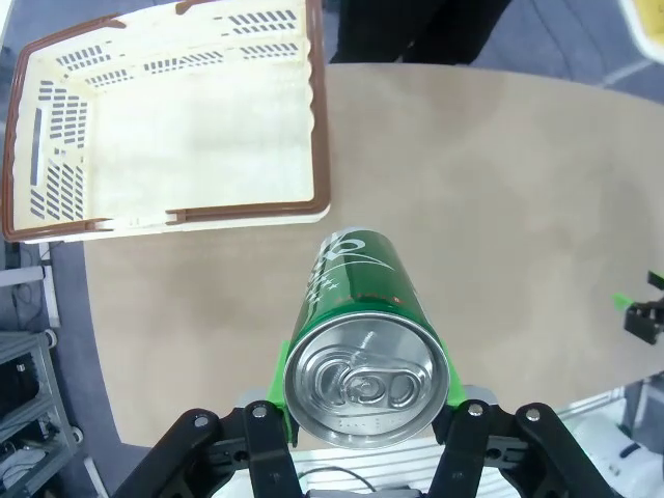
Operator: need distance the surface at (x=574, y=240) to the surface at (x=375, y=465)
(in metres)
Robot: About 0.583 metres.
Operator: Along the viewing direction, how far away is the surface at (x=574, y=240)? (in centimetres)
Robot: It's roughly 55.1 centimetres from the lens.
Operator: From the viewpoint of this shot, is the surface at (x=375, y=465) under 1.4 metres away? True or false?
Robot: True.
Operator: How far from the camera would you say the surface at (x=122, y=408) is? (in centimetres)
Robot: Estimated at 53.5 centimetres.
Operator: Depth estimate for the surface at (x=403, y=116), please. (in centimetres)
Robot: Approximately 53.0 centimetres.
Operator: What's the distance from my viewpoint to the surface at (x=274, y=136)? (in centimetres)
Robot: The camera is 52.3 centimetres from the surface at (x=274, y=136).
